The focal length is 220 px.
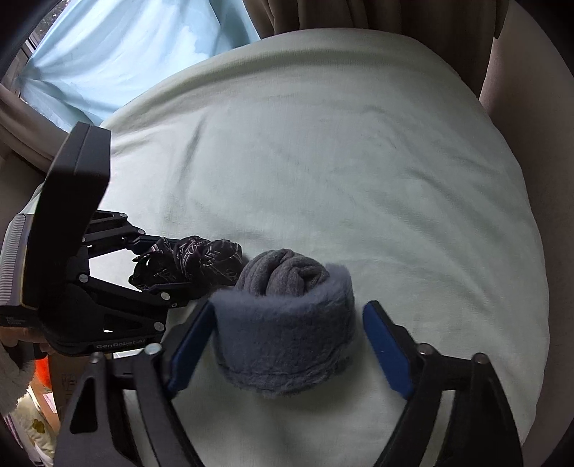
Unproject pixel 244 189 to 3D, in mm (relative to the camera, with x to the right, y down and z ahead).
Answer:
(-39, -51, 198)

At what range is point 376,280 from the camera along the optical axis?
0.469 ft

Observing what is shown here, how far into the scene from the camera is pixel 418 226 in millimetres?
145

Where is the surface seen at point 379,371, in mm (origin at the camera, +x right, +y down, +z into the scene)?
(62, 86, 122)

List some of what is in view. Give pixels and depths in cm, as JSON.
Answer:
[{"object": "grey roll", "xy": [287, 334], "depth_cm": 8.2}]

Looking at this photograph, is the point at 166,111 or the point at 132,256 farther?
the point at 166,111

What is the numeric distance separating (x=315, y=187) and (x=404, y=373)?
15.1cm

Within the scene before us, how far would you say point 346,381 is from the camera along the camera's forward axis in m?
0.126

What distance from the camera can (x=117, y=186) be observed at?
11.05 inches

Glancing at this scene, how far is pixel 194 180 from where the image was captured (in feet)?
0.724

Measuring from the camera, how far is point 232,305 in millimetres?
93

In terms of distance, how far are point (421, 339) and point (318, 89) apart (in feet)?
0.907

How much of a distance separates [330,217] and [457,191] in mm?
117

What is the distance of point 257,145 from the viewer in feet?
0.699

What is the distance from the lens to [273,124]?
0.218m

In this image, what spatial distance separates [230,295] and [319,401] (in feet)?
0.337

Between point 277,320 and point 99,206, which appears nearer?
point 277,320
